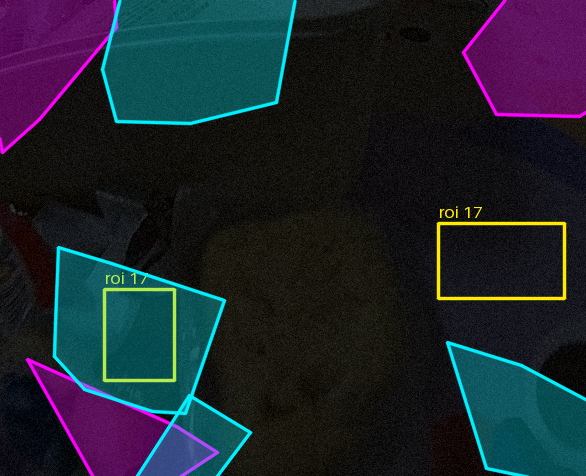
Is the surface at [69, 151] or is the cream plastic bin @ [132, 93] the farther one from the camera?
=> surface at [69, 151]
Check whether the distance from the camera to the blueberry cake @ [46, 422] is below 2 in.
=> nope
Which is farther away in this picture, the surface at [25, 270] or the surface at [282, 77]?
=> surface at [25, 270]
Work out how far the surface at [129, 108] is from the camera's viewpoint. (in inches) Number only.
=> 4.7
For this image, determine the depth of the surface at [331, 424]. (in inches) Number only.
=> 3.9
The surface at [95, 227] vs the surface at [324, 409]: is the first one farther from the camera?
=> yep
